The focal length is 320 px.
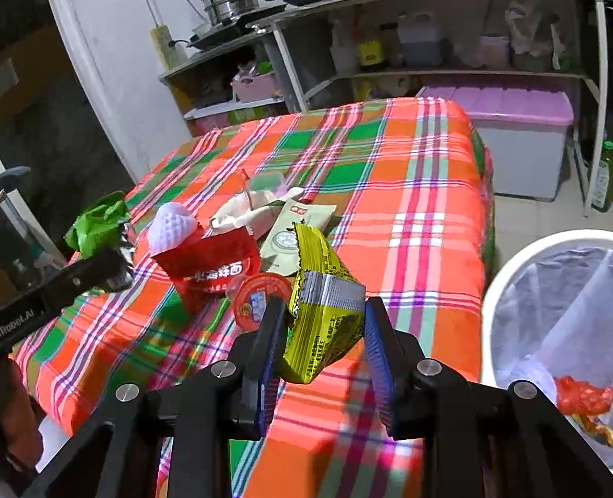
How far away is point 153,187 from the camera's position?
55.5cm

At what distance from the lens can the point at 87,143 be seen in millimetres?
1619

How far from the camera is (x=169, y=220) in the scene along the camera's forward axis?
1.072 ft

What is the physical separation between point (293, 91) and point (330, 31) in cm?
38.3

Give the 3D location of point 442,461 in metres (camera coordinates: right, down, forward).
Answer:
(0.024, 0.040, 0.046)

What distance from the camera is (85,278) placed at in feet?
0.535

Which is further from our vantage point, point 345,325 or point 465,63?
point 465,63

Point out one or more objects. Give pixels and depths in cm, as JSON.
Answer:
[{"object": "yellow wrapper", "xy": [325, 310], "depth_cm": 11.5}, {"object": "white bin", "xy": [580, 235], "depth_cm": 23.5}, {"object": "round lid", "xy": [257, 298], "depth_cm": 22.1}]

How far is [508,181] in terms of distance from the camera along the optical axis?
896 mm

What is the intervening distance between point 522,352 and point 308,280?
357 mm

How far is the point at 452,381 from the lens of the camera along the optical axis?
6.9 centimetres

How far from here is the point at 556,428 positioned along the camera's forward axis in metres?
0.047

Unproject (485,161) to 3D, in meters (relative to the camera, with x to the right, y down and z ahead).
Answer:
(0.272, -0.131, 0.422)

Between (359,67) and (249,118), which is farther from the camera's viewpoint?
(249,118)

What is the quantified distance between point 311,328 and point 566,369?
39.2 centimetres

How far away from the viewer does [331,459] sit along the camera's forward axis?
15.2 cm

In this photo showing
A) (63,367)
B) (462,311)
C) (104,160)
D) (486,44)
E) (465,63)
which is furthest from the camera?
(104,160)

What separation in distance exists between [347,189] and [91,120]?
1874mm
